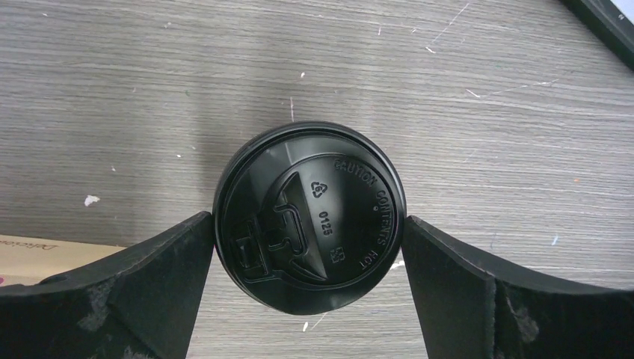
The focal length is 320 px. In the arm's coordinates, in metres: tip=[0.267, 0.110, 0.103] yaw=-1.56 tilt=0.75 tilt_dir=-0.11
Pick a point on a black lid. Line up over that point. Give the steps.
Black lid: pixel (309, 203)
Spot straight below the gripper: (306, 222)
Offset right in the image ≈ 0.000 m
Offset up in the image ≈ 0.011 m
Image right, in the arm's axes = (cos(yaw), sin(yaw)) = (cos(-1.56), sin(-1.56)) = (0.011, -1.000)
Image up, in the arm's axes = (-sin(yaw), cos(yaw)) = (1.000, 0.011)
Move = offset right * image right + offset up * image up = 0.000 * (0.011, -1.000) + 0.011 * (1.000, 0.011) = (0.011, 0.000) m
Target = tip + move = (0.267, 0.110) + (0.011, 0.000) = (0.278, 0.110) m
Length of the move = sqrt(0.011^2 + 0.000^2) = 0.011 m
Already lined up (within 0.02 m)? 0.011 < 0.02, so yes
